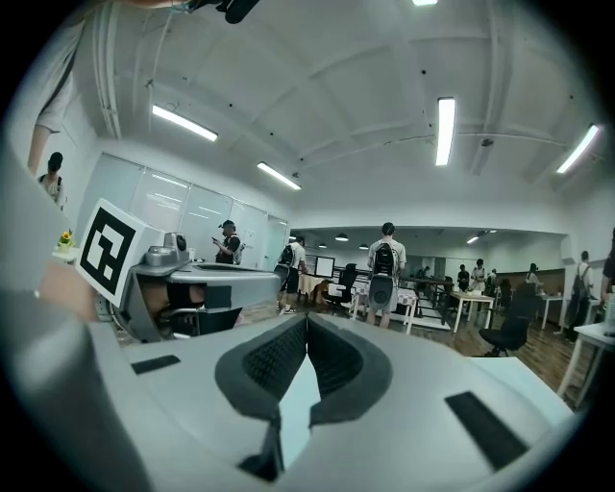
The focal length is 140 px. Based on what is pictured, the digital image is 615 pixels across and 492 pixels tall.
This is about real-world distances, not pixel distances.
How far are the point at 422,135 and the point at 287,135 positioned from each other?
2.717m

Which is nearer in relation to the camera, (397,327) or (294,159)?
(397,327)

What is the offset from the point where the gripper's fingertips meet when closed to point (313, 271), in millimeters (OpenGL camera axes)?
(175, -561, -3105)

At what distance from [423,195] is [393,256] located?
85.30 inches

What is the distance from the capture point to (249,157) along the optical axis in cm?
336.8

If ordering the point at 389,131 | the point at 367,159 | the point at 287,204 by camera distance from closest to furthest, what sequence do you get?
the point at 389,131
the point at 367,159
the point at 287,204

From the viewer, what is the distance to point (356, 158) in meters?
3.078

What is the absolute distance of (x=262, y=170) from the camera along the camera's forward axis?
389.5cm

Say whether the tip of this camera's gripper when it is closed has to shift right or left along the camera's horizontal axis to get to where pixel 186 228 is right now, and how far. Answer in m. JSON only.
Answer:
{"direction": "left", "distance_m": 2.539}

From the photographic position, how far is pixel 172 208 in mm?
2332

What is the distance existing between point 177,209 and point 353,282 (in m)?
3.948

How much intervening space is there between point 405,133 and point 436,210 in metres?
1.707

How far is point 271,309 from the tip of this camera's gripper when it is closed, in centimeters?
307.2

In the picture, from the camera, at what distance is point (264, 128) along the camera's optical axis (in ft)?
8.345

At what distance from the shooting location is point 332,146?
114.53 inches

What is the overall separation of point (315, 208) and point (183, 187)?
356.1cm

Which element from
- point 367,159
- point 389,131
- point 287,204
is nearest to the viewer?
point 389,131

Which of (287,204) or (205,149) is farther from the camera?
(287,204)

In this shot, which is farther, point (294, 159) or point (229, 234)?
point (294, 159)

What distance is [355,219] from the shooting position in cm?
361.4

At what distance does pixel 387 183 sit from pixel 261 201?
3421mm

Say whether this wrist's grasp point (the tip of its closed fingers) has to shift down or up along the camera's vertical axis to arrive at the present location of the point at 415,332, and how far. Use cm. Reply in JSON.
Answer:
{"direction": "down", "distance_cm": 150.9}

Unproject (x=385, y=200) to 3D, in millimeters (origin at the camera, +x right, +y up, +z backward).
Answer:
(1909, 1050, -3156)

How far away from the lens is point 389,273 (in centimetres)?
167.2

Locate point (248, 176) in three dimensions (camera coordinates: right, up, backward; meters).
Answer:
(-1.585, 1.862, -3.628)

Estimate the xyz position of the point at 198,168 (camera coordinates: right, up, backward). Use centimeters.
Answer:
(-244.6, 171.6, -263.7)

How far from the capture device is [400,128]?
6.432ft
